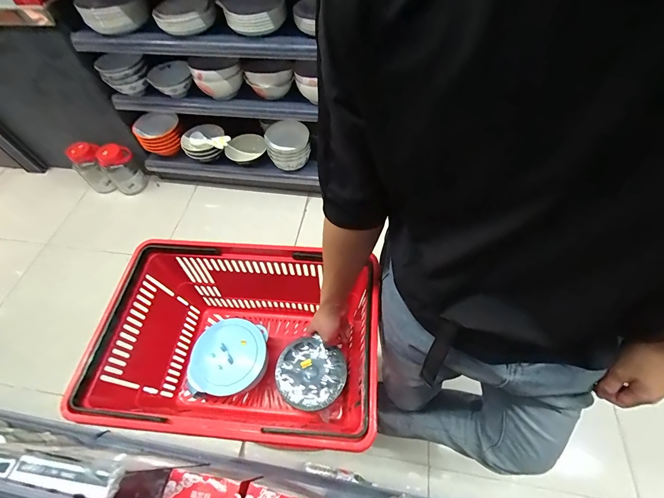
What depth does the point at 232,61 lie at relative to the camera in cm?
119.3

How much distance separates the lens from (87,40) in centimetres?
124.3

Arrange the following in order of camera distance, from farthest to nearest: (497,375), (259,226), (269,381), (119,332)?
1. (259,226)
2. (269,381)
3. (119,332)
4. (497,375)

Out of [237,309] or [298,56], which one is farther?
[298,56]

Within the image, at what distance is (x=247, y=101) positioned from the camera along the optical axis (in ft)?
4.308

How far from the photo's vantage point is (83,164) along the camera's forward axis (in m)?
1.565

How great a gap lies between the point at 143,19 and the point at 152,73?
181mm

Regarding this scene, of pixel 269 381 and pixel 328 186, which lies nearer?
pixel 328 186

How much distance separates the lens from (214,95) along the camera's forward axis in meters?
1.257

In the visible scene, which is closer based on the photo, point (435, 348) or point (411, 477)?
point (435, 348)

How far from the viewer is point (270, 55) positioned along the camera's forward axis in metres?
1.142

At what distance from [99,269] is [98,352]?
3.696 ft

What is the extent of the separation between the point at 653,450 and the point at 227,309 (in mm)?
1418

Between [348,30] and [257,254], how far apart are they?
1.504 feet

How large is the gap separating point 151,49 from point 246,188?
0.646m

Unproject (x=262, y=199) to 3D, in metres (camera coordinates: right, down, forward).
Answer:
(-0.449, -0.319, 2.068)

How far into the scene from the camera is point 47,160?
1529mm

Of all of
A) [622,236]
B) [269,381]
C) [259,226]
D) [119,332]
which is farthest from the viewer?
[259,226]

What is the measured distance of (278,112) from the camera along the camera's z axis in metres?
1.328

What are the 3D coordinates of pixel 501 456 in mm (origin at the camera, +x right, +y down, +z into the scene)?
(320, 391, 602)

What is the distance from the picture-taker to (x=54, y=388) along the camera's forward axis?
53.31 inches

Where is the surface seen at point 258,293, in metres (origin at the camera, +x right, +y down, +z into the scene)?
(-0.168, 0.102, 0.728)

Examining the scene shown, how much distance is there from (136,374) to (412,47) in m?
0.676
